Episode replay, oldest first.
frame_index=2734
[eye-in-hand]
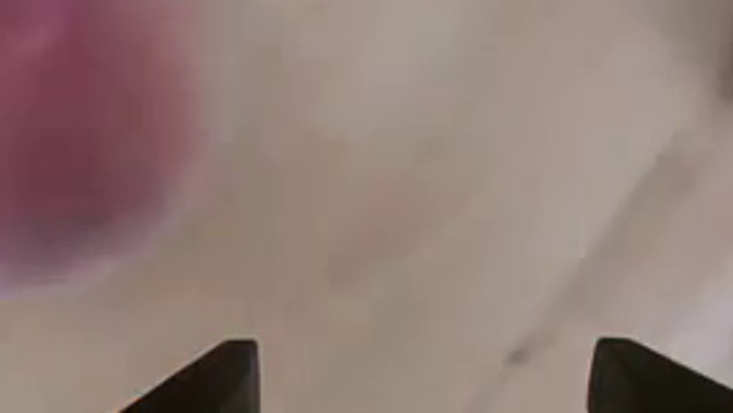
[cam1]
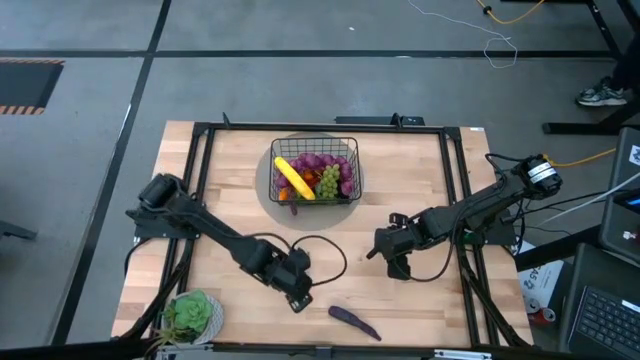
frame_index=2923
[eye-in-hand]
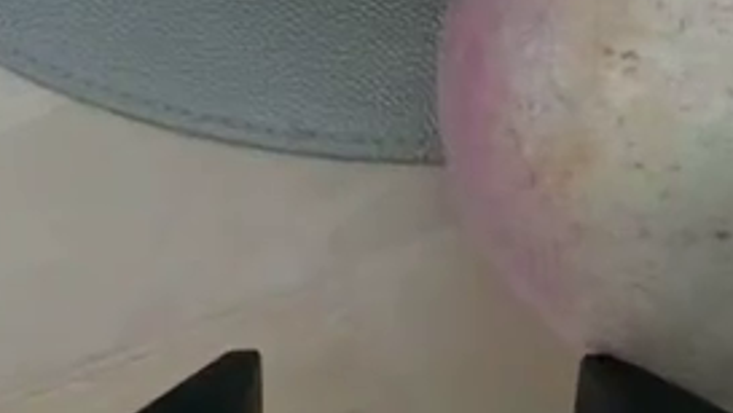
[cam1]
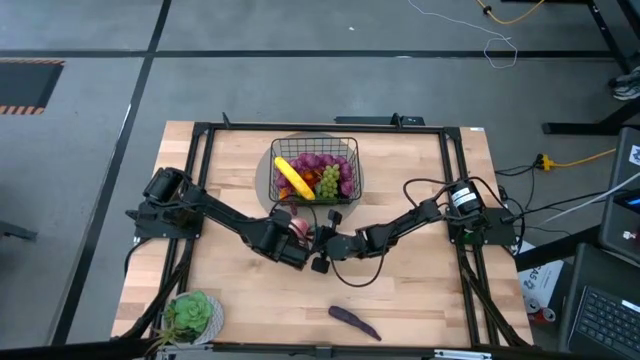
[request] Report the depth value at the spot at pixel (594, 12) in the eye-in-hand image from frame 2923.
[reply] Roughly 0.092 metres from the viewpoint.
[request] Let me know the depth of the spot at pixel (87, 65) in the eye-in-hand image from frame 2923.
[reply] That's 0.152 metres.
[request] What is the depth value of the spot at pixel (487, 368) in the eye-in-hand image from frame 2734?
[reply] Looks like 0.207 metres.
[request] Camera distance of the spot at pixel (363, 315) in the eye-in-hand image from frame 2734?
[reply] Somewhere near 0.194 metres.
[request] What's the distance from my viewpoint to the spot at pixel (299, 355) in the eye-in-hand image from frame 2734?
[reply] About 0.189 metres from the camera.
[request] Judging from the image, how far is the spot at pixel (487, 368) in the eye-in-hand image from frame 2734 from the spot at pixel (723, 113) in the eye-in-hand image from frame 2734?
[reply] My estimate is 0.088 metres.
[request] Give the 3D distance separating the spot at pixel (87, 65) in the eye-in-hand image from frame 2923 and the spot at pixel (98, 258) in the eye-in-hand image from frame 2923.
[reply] roughly 0.034 metres
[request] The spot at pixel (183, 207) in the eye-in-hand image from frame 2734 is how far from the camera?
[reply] It's roughly 0.176 metres from the lens.
